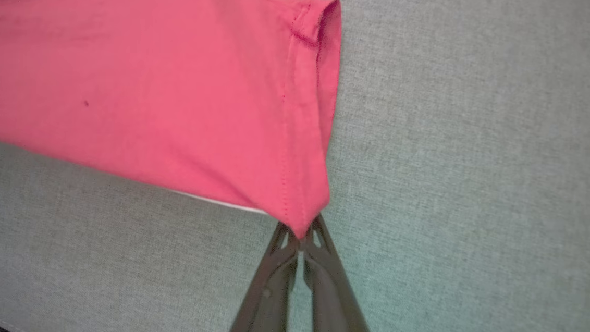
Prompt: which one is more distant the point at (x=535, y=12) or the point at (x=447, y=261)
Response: the point at (x=535, y=12)

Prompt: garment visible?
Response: yes

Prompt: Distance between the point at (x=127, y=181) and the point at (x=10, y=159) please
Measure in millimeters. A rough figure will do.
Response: ~96 mm

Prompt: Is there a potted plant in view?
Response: no

